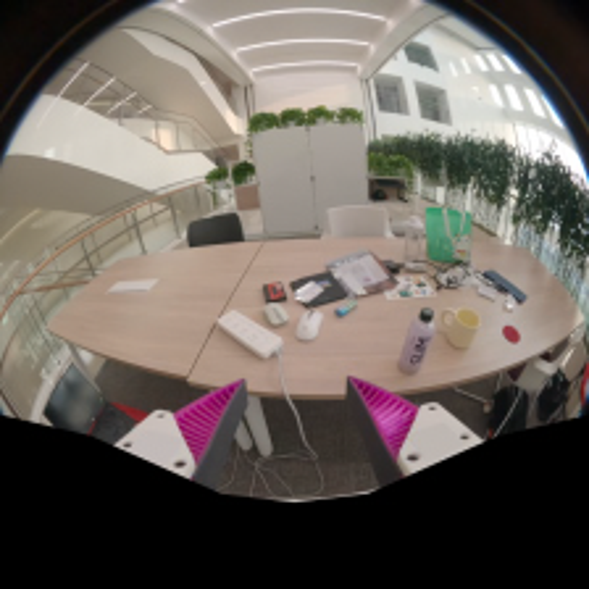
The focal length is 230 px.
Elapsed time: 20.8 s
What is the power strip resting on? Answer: The wooden table.
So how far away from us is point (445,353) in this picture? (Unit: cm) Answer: Point (445,353) has a depth from the camera of 52.4 centimeters.
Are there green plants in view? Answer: Yes, there are.
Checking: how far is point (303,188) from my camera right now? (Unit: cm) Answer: In camera coordinates, point (303,188) has a depth of 302.2 centimeters.
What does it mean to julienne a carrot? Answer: Cut it into thin matchsticks.
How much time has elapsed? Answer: The elapsed time is 20.8 s.
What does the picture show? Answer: A gripper with pink-lined fingers faces a wooden table scattered with various items in a bright, modern indoor space with plants.
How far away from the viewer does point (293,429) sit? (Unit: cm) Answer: The image puts point (293,429) at a depth of 137.0 centimeters.
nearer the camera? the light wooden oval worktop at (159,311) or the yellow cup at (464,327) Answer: In the comparison between the light wooden oval worktop at (159,311) and the yellow cup at (464,327), the closer to the camera is the yellow cup.
